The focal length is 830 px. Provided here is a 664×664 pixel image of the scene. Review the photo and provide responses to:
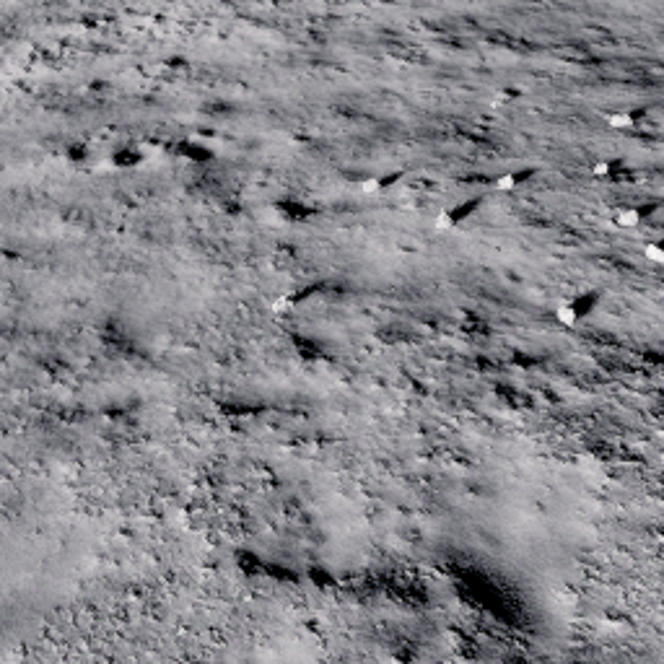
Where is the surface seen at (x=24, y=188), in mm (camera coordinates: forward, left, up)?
(14664, 4442, 2020)

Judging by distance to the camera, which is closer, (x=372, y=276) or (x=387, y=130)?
(x=372, y=276)

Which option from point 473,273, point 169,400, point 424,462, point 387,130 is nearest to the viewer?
point 424,462

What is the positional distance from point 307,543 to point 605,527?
238 centimetres

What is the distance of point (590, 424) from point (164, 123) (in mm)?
10868

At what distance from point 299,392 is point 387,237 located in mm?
3025

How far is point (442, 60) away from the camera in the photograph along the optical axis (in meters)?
15.5

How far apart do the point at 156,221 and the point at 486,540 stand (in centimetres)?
785

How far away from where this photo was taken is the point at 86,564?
23.7 ft

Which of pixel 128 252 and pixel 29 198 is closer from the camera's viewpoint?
pixel 128 252

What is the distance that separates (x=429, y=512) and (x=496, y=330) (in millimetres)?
2530

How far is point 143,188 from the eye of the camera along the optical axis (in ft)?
44.8

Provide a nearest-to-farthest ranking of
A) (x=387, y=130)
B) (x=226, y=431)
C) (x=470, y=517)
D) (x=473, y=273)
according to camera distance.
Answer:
(x=470, y=517) → (x=226, y=431) → (x=473, y=273) → (x=387, y=130)

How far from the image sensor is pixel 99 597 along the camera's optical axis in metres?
6.85

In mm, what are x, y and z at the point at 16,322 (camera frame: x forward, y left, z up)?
(11053, 3537, -16)

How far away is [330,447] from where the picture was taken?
7.61 metres

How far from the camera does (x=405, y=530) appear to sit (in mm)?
6494

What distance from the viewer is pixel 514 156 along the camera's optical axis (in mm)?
11741

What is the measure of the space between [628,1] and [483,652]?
14.6 meters

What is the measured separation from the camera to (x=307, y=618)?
6048 millimetres

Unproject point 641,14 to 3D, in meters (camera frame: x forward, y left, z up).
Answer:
(15.52, -5.78, 5.82)

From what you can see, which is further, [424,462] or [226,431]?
[226,431]

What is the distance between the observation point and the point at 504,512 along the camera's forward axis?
6.35 meters
